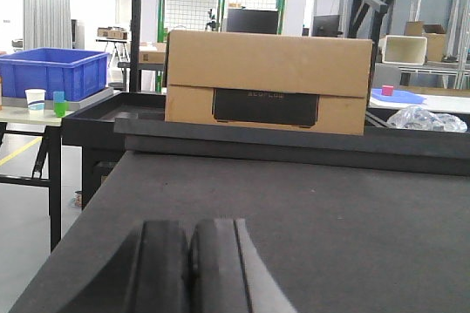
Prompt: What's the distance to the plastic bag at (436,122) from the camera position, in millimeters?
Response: 1566

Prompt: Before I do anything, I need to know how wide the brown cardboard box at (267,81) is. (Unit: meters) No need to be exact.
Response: 0.22

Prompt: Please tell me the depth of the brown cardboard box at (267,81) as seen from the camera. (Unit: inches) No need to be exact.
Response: 41

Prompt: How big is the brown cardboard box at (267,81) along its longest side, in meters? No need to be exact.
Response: 0.47

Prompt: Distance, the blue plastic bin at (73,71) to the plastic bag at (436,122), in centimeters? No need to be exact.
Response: 138

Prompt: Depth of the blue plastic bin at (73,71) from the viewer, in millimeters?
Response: 1706

